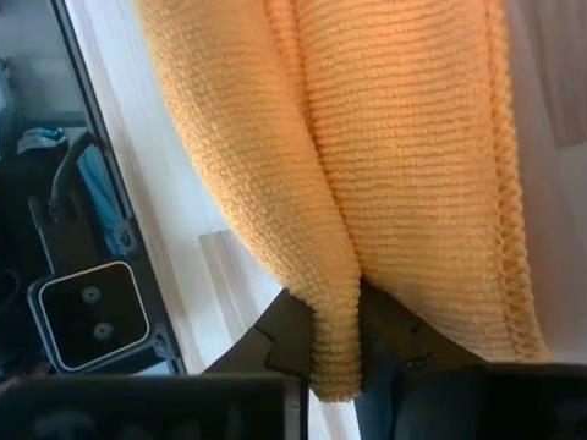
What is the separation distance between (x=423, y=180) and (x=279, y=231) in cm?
3.1

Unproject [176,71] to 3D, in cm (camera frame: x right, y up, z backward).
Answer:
(-2.5, 3.2, -8.5)

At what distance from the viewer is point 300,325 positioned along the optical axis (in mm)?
75

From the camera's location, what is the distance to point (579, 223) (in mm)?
64

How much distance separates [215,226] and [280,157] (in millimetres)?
57

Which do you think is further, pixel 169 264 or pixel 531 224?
pixel 169 264

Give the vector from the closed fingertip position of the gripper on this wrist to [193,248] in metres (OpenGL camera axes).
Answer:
(-0.045, 0.008, -0.041)

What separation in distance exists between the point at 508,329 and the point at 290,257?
0.044 m

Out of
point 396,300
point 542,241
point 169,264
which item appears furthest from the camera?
point 169,264

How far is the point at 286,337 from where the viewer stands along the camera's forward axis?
0.069m

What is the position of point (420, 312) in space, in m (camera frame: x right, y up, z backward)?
(0.027, -0.020, -0.085)

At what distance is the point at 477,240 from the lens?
0.073 metres

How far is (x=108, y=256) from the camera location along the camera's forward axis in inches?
7.71

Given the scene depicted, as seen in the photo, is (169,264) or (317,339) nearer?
(317,339)

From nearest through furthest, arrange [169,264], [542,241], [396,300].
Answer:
[542,241] < [396,300] < [169,264]

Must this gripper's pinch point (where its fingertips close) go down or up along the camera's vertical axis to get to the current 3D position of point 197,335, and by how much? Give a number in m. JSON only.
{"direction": "down", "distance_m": 0.030}

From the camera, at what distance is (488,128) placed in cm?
6.8

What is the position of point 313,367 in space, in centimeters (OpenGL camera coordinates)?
(0.4, -3.1, -8.4)

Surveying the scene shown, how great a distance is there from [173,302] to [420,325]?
127mm

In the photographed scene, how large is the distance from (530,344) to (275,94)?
7.1 cm

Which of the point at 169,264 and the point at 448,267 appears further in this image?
the point at 169,264

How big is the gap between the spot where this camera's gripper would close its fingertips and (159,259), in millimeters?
92

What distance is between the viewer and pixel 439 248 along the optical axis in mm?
78

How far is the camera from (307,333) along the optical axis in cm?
7.2

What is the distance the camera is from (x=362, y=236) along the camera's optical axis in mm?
89

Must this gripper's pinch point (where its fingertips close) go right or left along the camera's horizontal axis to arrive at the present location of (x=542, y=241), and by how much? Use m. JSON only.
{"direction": "right", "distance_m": 0.035}

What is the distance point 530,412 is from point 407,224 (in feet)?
0.157
